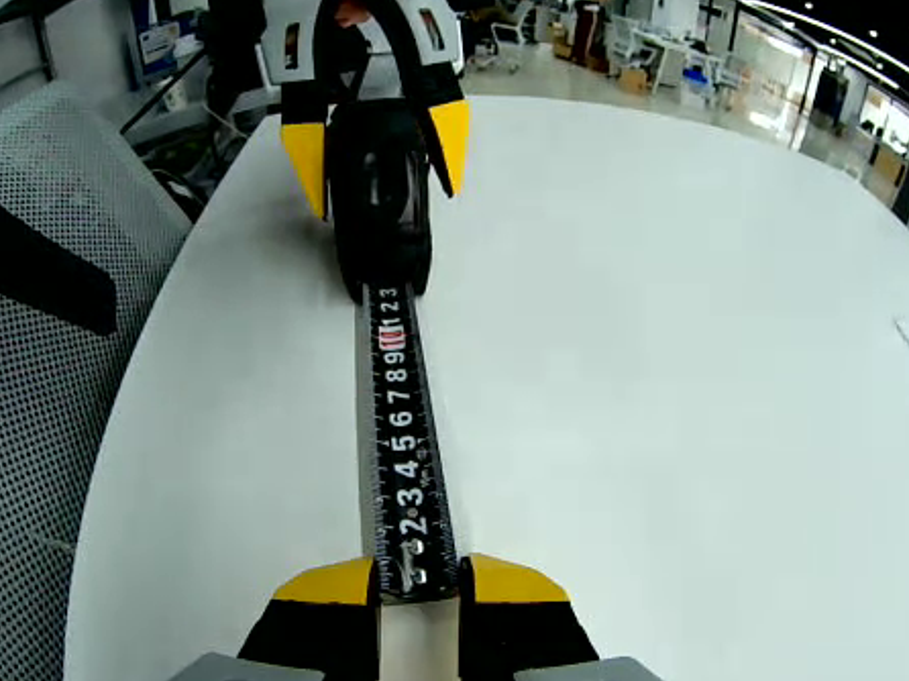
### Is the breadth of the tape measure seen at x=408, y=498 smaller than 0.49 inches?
Nope.

